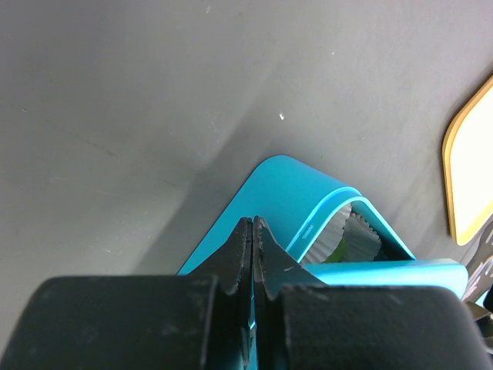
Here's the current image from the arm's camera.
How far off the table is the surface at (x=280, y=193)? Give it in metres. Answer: 0.029
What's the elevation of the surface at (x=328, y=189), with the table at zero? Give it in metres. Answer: 0.049
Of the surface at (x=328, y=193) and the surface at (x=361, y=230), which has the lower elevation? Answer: surface at (x=361, y=230)
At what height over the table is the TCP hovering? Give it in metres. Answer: 0.030
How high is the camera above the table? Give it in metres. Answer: 0.136
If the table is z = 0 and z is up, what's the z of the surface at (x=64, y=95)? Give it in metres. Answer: 0.000
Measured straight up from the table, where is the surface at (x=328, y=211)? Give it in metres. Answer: 0.056
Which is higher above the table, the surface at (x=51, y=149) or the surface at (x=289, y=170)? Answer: surface at (x=289, y=170)
